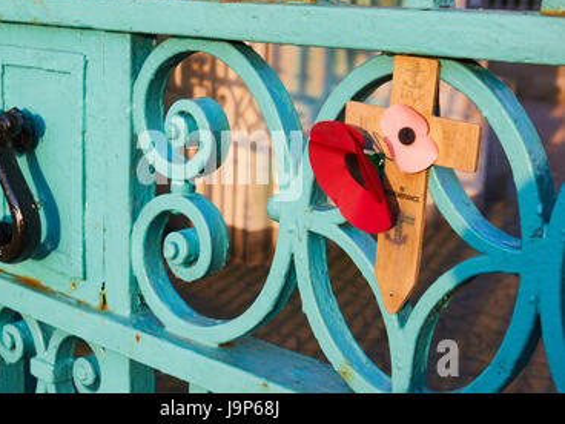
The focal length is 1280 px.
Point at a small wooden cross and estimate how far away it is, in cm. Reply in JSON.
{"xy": [413, 185], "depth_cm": 72.2}
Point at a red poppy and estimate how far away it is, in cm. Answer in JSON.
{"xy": [340, 178], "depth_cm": 73.3}
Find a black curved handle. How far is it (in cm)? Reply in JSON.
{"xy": [9, 178], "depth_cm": 89.8}
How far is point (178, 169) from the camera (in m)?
0.818
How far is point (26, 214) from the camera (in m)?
0.895
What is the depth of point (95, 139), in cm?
86.7
